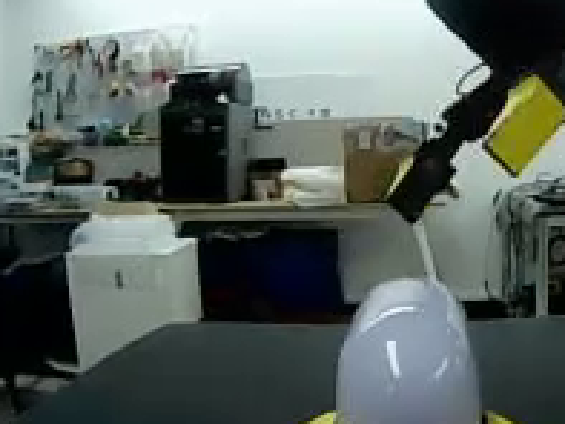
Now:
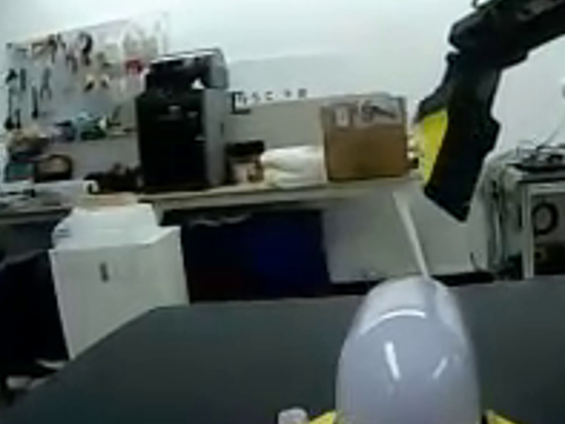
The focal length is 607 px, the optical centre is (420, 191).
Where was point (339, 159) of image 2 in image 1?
[359, 180]
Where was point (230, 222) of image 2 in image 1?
[248, 236]
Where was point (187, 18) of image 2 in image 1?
[215, 32]
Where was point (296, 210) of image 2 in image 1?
[314, 229]
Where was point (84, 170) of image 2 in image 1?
[105, 176]
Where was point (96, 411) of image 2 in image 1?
[107, 423]
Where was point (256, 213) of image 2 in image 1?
[274, 230]
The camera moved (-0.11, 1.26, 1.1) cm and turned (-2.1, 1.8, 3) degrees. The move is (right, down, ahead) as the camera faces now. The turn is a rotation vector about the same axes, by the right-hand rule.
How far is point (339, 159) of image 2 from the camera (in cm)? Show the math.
Same point in image 1: (359, 180)
Lens distortion: small
With the camera's turn undone = (359, 180) rotated by (2.1, -1.8, -3) degrees = (339, 161)
Shift in y = 161 − 159 = 2 px, too small to triangulate
Estimated depth ≈ 251.8 cm
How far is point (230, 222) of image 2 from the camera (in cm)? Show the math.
Same point in image 1: (248, 236)
Lens distortion: too large to triangulate
Estimated depth ≈ 274.5 cm
